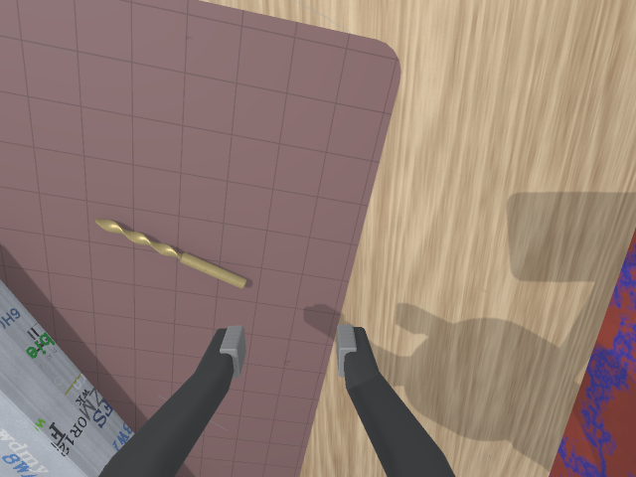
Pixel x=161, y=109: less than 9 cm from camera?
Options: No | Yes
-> No
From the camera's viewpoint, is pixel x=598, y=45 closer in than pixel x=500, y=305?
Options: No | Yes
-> Yes
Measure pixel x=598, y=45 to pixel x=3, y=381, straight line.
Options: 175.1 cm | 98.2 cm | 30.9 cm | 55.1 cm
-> 30.9 cm
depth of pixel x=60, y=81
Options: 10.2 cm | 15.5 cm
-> 15.5 cm
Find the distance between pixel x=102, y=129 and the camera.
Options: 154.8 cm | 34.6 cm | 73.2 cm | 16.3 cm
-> 16.3 cm
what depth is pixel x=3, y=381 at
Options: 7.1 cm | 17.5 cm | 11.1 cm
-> 17.5 cm
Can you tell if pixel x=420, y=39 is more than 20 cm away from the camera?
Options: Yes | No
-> No
